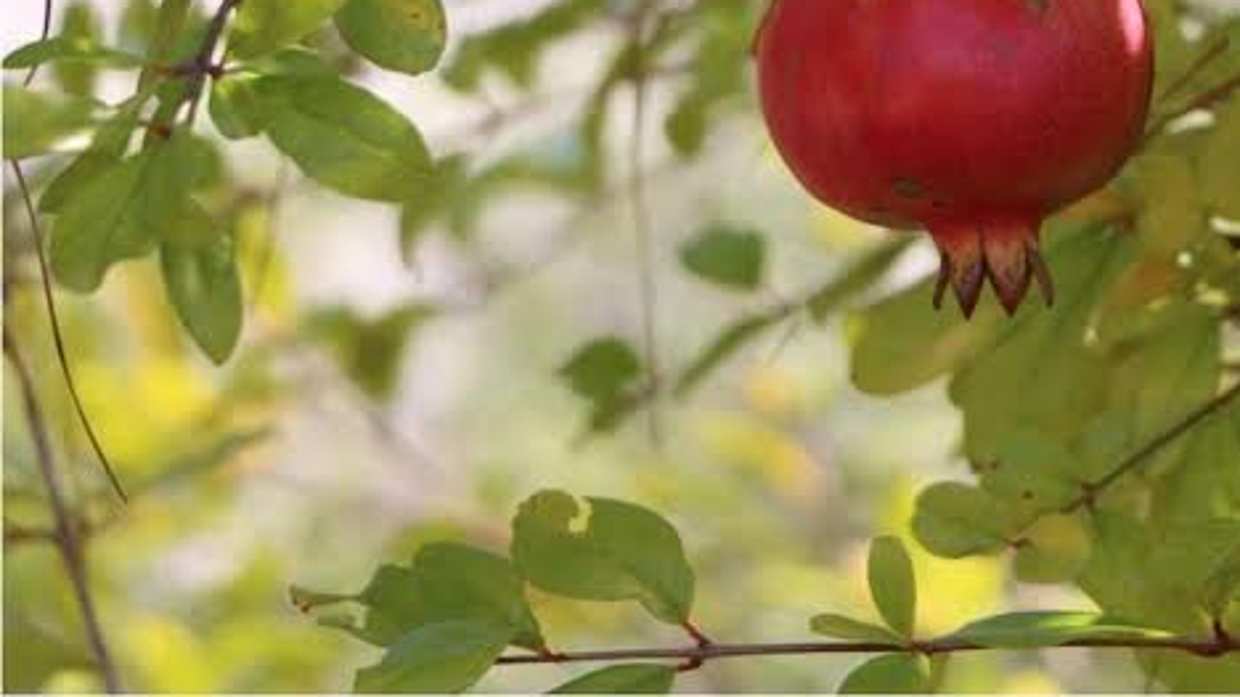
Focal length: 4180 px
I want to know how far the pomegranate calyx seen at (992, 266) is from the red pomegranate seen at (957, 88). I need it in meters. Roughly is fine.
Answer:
0.05 m
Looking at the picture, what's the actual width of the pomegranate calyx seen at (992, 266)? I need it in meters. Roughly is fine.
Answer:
0.02 m
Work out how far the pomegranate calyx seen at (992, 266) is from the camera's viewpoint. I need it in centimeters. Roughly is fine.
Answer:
87 cm
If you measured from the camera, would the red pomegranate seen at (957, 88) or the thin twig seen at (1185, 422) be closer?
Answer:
The red pomegranate
